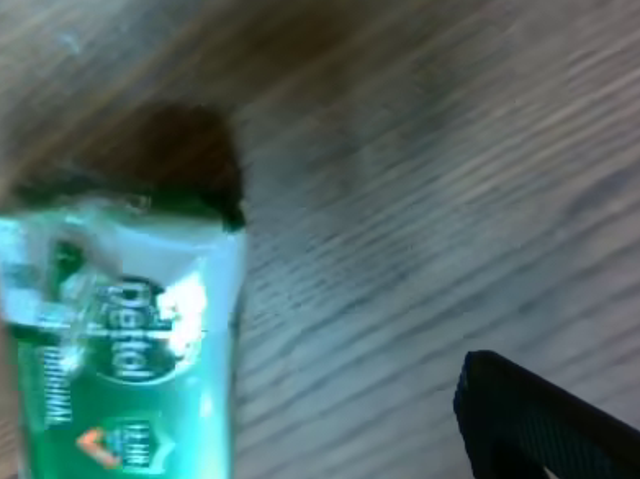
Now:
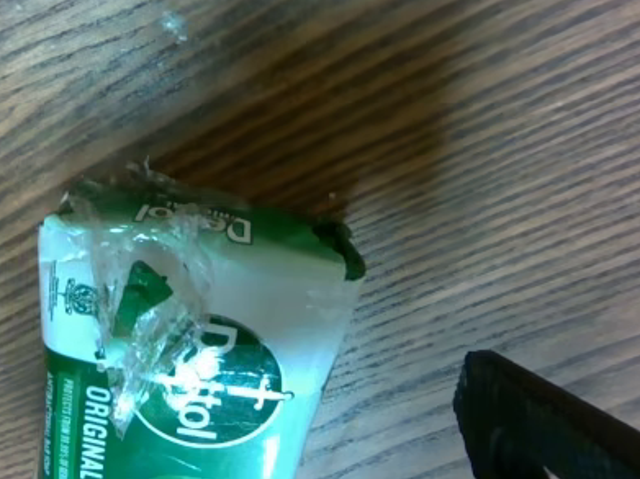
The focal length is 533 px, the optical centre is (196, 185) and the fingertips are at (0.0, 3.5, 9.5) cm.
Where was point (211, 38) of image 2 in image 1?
[100, 46]
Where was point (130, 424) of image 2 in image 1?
[82, 373]
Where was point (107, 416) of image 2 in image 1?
[63, 368]
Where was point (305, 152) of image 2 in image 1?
[198, 133]
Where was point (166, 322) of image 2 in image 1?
[86, 286]
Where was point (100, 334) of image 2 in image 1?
[38, 301]
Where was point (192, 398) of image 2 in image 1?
[123, 344]
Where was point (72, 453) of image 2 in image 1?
[41, 403]
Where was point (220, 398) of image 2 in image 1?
[147, 341]
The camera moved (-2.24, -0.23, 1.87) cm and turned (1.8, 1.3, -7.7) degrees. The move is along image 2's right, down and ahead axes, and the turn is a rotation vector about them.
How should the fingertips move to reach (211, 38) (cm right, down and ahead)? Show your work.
Match in image 1: (100, 46)
Lens distortion: small
Corrected for the turn = (100, 46) rotated by (-1.8, -1.3, 7.7) degrees = (107, 51)
Disparity in x = 107 − 211 = -104 px
Pixels from centre = 107 − 196 = -89 px
Depth = (focal length × move right − pixels from centre × move ahead) / disparity = (533 × (-2.24) − (-89) × 1.87) / (-104) = (-1193.92 − (-166.43)) / (-104) = -1027.49 / (-104) = 9.9 cm
Right of the camera = (x − centre x) × depth / focal length = (211 − 196) × 9.9 / 533 = 0.3 cm
Down from the camera = (y − centre y) × depth / focal length = (38 − 185) × 9.9 / 533 = -2.7 cm
Offset = (right, down, depth) − fingertips = (0.3, -2.7, 9.9) − (0.0, 3.5, 9.5) = (0.3, -6.2, 0.4) cm
Would closing now pinch that exact spot? no
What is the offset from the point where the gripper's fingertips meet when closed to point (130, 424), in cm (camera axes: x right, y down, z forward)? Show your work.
Match in image 1: (82, 373)
Lens distortion: small
Corrected for the turn = (82, 373) rotated by (-1.8, -1.3, 7.7) degrees = (42, 375)
Disparity in x = 42 − 130 = -88 px
Pixels from centre = 42 − 196 = -154 px
Depth = (focal length × move right − pixels from centre × move ahead) / disparity = (533 × (-2.24) − (-154) × 1.87) / (-88) = (-1193.92 − (-287.98)) / (-88) = -905.94 / (-88) = 10.3 cm
Right of the camera = (x − centre x) × depth / focal length = (130 − 196) × 10.3 / 533 = -1.3 cm
Down from the camera = (y − centre y) × depth / focal length = (424 − 185) × 10.3 / 533 = 4.6 cm
Offset = (right, down, depth) − fingertips = (-1.3, 4.6, 10.3) − (0.0, 3.5, 9.5) = (-1.3, 1.1, 0.8) cm
Would closing now pinch that exact spot? maybe
